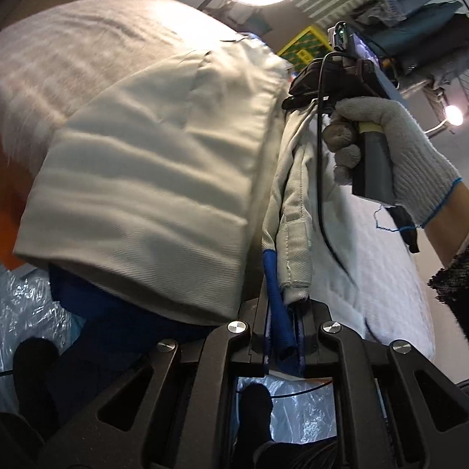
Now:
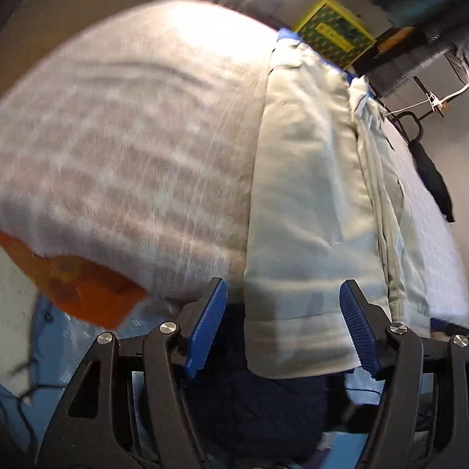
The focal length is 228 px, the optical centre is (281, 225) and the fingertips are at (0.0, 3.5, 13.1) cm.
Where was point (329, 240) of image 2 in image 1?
[159, 116]
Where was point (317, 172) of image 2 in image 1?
[186, 77]
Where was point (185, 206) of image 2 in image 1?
[59, 86]
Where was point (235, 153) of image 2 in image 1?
[125, 71]
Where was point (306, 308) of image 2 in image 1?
[99, 161]
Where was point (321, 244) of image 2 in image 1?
[146, 115]
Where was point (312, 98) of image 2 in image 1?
[234, 59]
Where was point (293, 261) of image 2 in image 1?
[102, 117]
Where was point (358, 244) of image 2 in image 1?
[208, 144]
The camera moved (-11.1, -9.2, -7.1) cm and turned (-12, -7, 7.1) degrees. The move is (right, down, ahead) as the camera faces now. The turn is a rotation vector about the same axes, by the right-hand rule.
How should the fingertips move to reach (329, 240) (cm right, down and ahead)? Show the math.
Match in image 1: (159, 116)
Lens distortion: too large to triangulate
Depth ≈ 19.0 cm
Right of the camera = (x - centre x) × depth / focal length = (329 - 281) × 19.0 / 228 = 4.0 cm
Down from the camera = (y - centre y) × depth / focal length = (240 - 225) × 19.0 / 228 = 1.2 cm
Offset = (right, down, depth) - fingertips = (4.0, 1.2, 19.0) - (0.0, 3.5, 13.1) = (4.0, -2.3, 5.9) cm
Between the fingers? no
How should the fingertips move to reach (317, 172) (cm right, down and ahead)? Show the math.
Match in image 1: (186, 77)
Lens distortion: too large to triangulate
Depth ≈ 20.8 cm
Right of the camera ≈ 3.3 cm
Down from the camera ≈ -5.0 cm
Offset = (right, down, depth) - fingertips = (3.3, -5.0, 20.8) - (0.0, 3.5, 13.1) = (3.3, -8.5, 7.7) cm
Between the fingers? no
